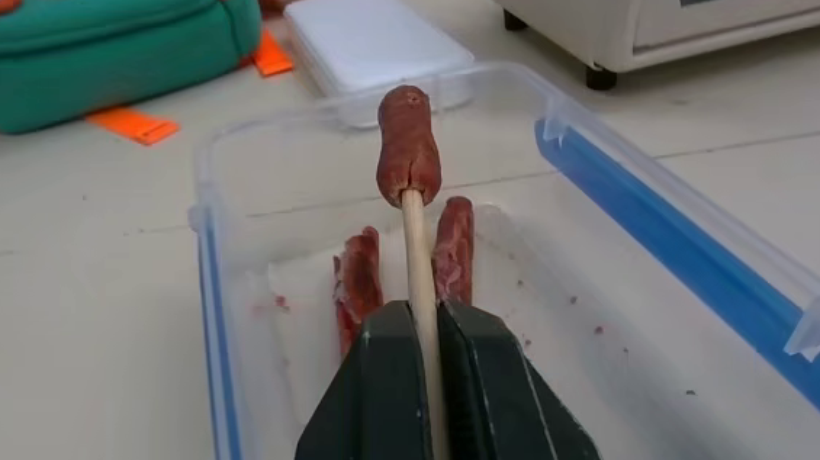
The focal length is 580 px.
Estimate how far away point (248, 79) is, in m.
0.436
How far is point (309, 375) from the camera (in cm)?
20.3
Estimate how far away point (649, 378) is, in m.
0.183
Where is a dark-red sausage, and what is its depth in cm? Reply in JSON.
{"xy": [405, 145], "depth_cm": 13.2}
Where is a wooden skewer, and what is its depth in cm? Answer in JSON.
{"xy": [421, 274], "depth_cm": 10.1}
